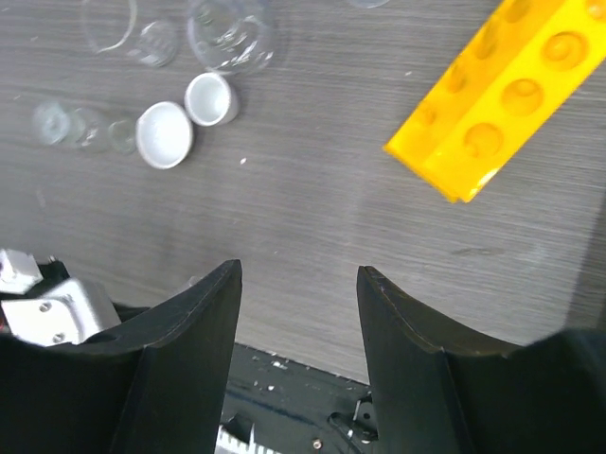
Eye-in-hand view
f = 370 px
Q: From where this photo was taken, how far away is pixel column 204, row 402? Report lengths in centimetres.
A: Pixel column 204, row 402 sits about 9.4 centimetres away.
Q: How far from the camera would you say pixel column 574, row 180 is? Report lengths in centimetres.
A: Pixel column 574, row 180 sits about 29.2 centimetres away.
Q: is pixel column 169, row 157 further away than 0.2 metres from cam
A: Yes.
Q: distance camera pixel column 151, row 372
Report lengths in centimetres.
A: 6.2 centimetres from the camera.
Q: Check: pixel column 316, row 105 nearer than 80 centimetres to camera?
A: Yes.
